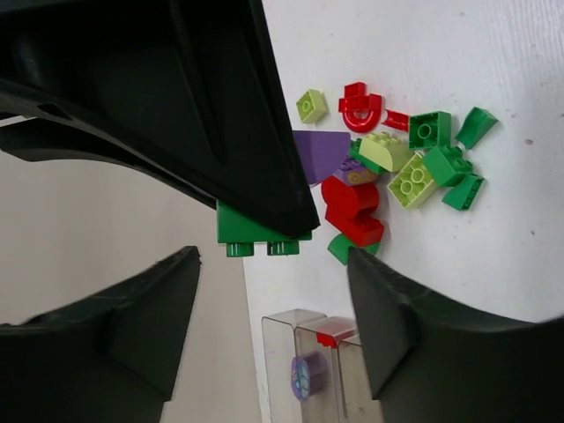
Suppose the purple lego near (351, 172) stays put and the green brick near (461, 197) is blown away from it. Would the green brick near (461, 197) drift to the right in the photo?
[a] no
[b] yes
[b] yes
Is it untrue that the purple lego near (351, 172) is not right of the dark green lego near (445, 162)?
[a] no
[b] yes
[a] no
If the camera panned right, would the green brick near (461, 197)'s distance from the centre of the view grow?
[a] yes
[b] no
[b] no
Imagine wiping the image blank with a sideways stroke beginning at the left border. Does the dark green lego near (445, 162) vanish ahead of the centre point?
[a] yes
[b] no
[b] no
